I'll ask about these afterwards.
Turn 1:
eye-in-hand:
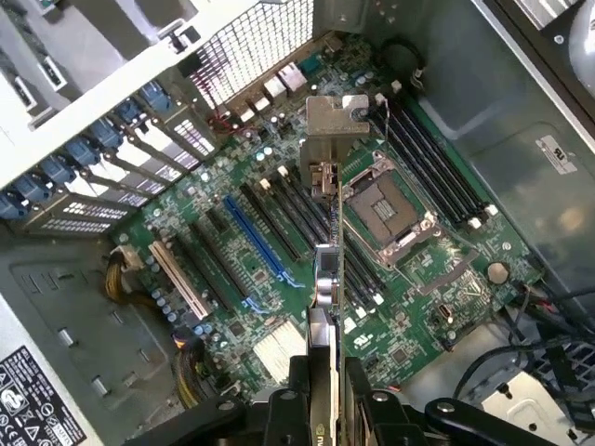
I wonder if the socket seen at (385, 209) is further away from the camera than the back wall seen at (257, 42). Yep.
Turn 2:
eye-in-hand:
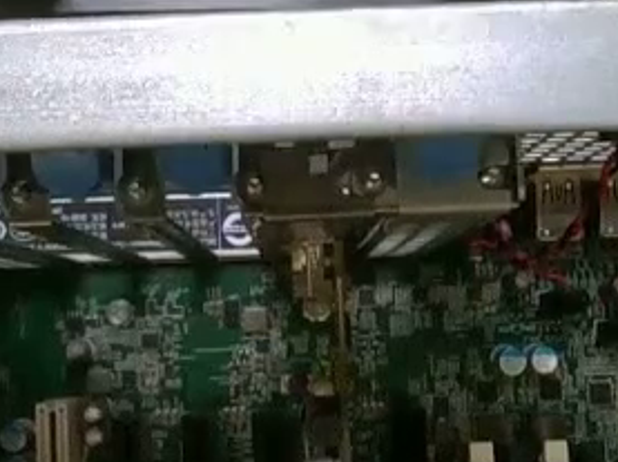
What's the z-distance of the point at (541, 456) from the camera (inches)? 9.6
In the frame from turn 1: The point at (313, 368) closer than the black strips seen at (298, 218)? Yep.
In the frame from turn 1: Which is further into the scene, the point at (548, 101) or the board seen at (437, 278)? board seen at (437, 278)
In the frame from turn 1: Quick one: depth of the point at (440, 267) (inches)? 13.7
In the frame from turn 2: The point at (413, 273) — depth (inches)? 10.4
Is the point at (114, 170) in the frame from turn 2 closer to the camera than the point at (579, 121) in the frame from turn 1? Yep.
